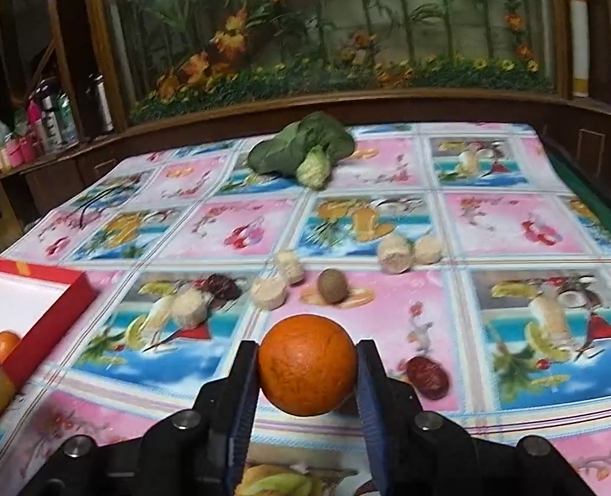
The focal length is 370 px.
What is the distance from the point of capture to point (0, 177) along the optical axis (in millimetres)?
1428

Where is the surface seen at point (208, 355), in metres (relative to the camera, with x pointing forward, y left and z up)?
(0.227, 0.064, -0.071)

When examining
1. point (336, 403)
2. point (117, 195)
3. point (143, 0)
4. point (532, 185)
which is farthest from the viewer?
point (143, 0)

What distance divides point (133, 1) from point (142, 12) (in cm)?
7.1

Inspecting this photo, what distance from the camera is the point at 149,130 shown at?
4.413ft

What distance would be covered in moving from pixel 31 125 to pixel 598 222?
2.27m

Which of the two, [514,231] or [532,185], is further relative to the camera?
[532,185]

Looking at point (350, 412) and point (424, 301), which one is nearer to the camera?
point (350, 412)

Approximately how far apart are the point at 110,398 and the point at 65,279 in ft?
0.54

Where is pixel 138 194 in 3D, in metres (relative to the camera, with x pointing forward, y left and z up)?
(0.539, 0.266, 0.088)

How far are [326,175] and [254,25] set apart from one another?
103.8 cm

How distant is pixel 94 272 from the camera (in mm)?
345

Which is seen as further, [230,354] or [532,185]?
[532,185]

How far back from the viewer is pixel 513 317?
21.4 cm

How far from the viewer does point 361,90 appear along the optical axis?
120.4 cm

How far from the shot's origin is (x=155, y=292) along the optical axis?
29.6 centimetres

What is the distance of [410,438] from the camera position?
6.8 centimetres

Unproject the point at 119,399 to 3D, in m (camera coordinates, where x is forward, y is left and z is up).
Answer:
(0.199, 0.119, -0.096)

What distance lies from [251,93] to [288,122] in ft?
0.66

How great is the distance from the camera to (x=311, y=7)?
1.11 meters

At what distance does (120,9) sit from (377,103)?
45.43 inches

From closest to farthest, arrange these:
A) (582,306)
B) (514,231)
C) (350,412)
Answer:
(350,412)
(582,306)
(514,231)

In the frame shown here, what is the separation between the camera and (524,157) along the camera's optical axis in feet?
1.43
